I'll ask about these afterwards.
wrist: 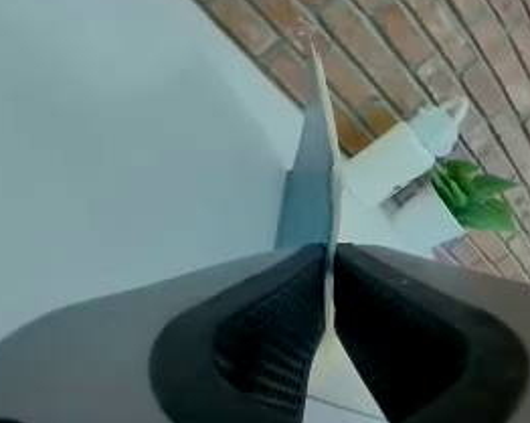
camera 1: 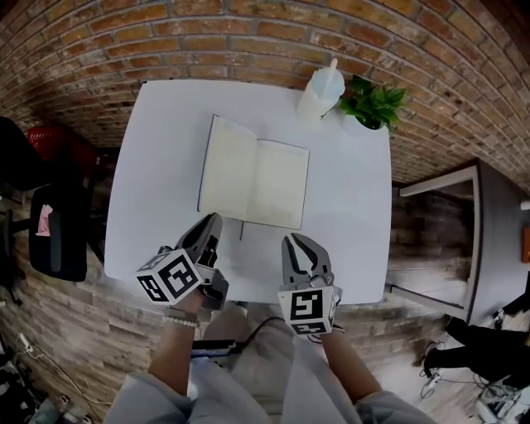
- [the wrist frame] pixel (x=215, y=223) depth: 240 mm.
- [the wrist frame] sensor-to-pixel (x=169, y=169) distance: 231 mm.
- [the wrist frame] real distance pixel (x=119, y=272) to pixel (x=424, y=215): 462 mm.
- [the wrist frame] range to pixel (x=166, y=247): 199 mm.
